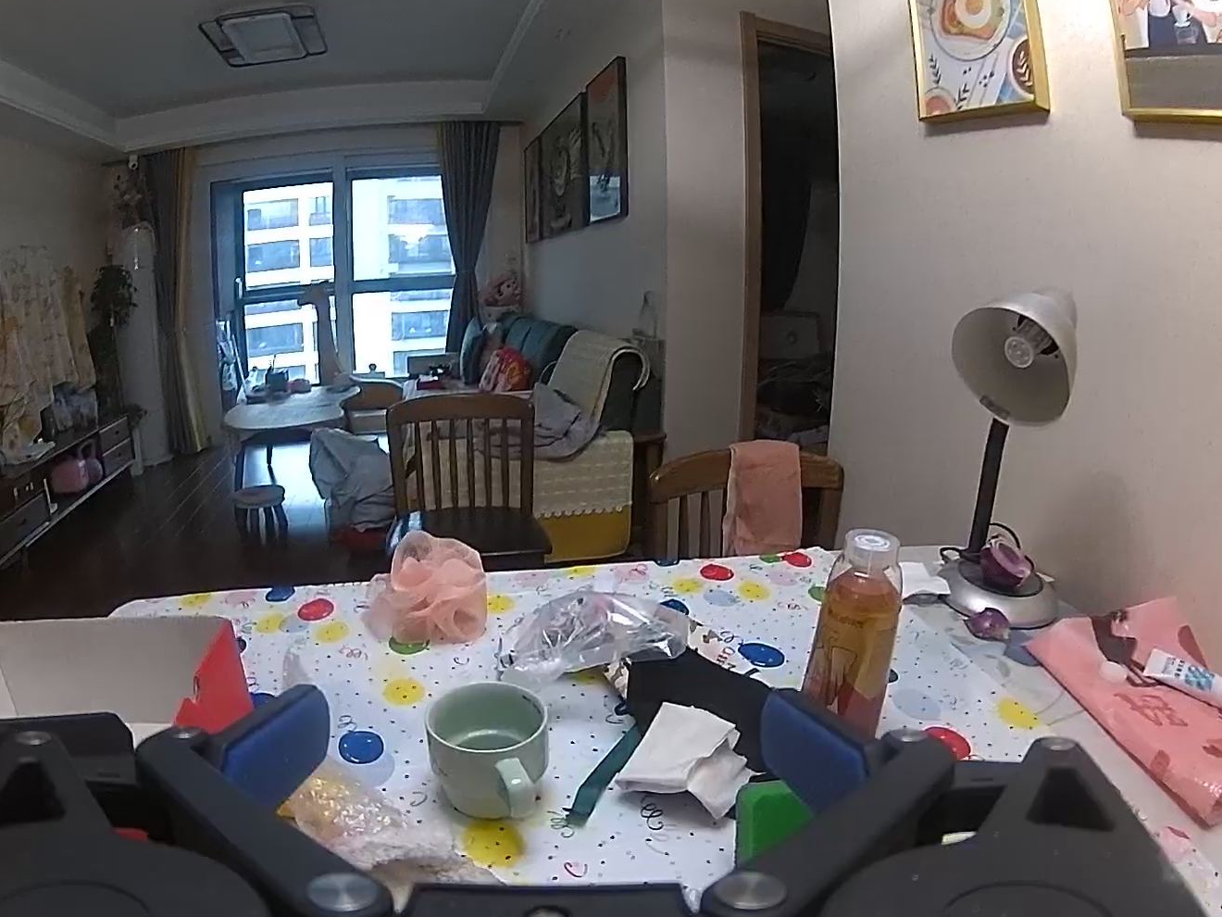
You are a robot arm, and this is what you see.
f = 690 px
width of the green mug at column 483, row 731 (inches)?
3 inches

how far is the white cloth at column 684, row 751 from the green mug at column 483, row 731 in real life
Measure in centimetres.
15 centimetres

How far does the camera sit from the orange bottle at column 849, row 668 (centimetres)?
48 centimetres

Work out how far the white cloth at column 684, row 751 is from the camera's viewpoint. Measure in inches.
19 inches

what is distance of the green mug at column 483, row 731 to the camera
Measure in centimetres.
51 centimetres

